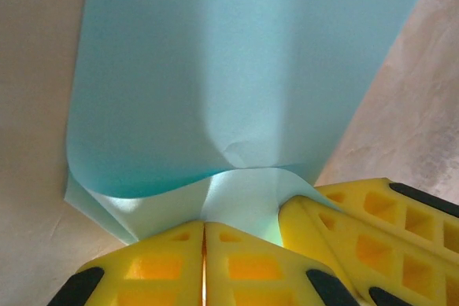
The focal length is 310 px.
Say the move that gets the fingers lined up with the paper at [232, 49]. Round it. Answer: right 1 centimetre, up 6 centimetres
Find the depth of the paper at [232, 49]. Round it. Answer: 7 centimetres
